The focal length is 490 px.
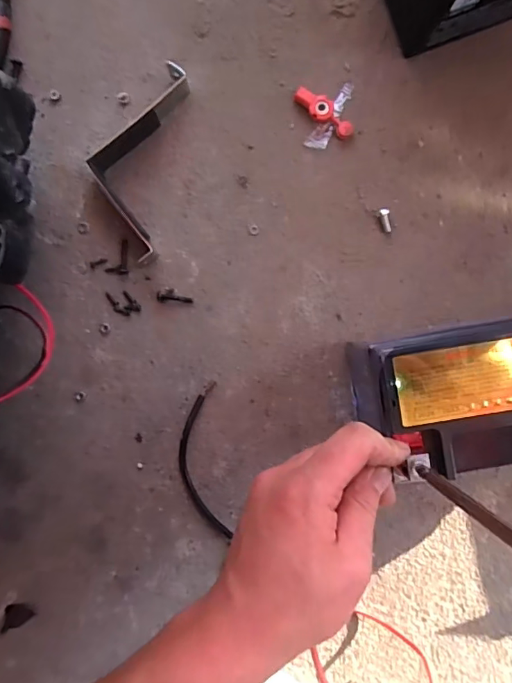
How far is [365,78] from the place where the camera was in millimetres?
346

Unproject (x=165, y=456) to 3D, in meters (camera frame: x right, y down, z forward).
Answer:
(-0.068, 0.086, 0.365)

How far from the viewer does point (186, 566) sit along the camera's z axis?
370 millimetres

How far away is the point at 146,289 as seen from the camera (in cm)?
35.7

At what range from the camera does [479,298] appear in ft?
1.18

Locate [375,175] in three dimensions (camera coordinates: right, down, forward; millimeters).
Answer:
(87, -120, 352)

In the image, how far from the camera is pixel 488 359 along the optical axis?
27.2 cm

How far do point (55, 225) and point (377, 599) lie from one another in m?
0.37

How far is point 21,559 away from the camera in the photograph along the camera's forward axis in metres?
0.36

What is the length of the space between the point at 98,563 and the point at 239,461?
13.2cm

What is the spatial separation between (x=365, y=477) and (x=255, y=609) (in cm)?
8.9

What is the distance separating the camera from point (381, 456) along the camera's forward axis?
25.3cm

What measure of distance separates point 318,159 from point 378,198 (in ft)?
0.17

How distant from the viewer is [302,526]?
0.23 m

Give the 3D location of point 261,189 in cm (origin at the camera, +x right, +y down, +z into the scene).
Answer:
(0.4, -11.1, 35.3)

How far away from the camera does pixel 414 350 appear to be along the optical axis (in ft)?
0.90

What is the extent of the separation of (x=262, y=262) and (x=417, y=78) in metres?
0.17

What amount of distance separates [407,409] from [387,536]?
0.497ft
